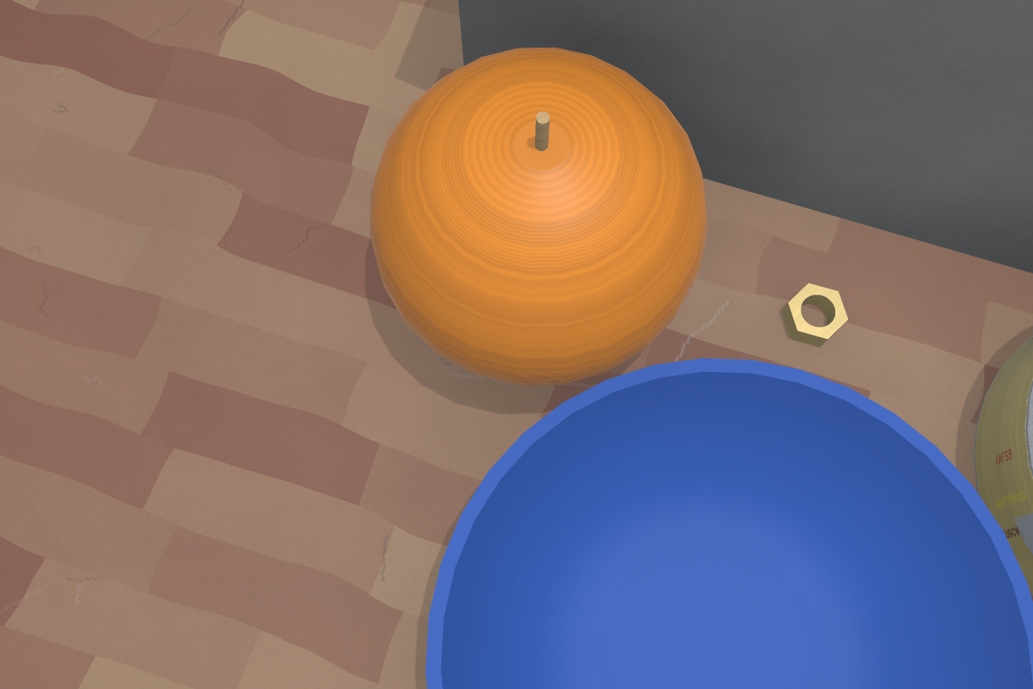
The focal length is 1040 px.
- Measure the width of the nut near (821, 300) from the image.
- Roughly 0.6 inches.
